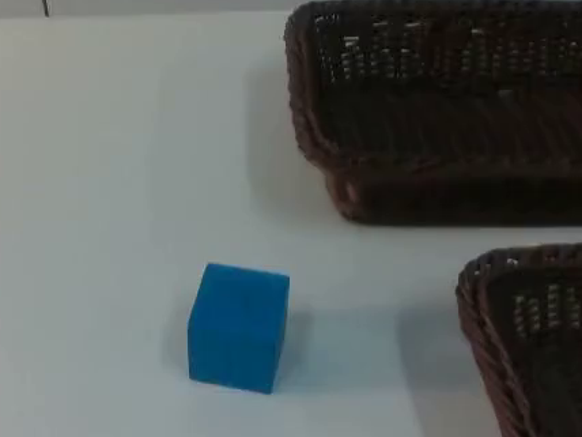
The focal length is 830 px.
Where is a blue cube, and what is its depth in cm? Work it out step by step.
Pixel: (238, 328)
Endpoints: (227, 386), (246, 268)
Size in pixels = sqrt((246 - 227)**2 + (386 - 268)**2) = 120 px
Physical size ~ 6.8 cm
Distance from the camera = focal length * physical size / size in pixels = 830 * 6.8 / 120 = 47.0 cm
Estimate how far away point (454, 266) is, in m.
0.54
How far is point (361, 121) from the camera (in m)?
0.61
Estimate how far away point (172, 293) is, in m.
0.53
